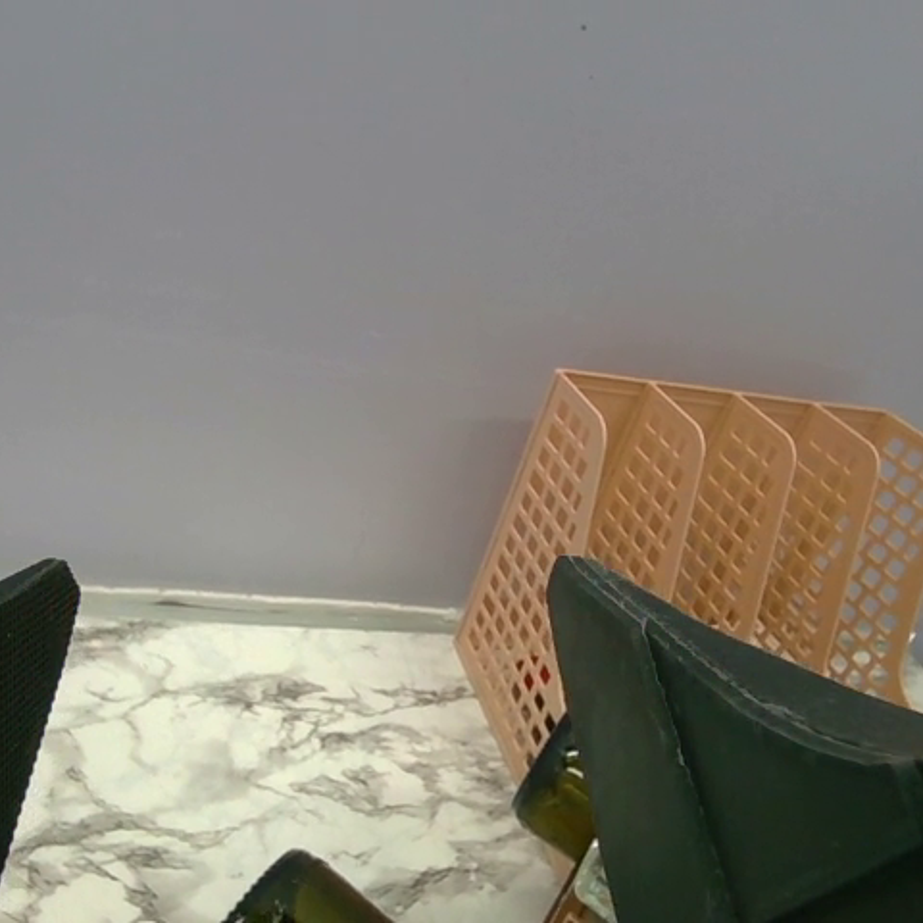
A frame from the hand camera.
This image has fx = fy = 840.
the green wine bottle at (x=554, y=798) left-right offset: right 11 cm
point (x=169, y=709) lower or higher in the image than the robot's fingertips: lower
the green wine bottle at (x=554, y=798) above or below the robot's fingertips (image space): below
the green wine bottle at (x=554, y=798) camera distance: 43 cm
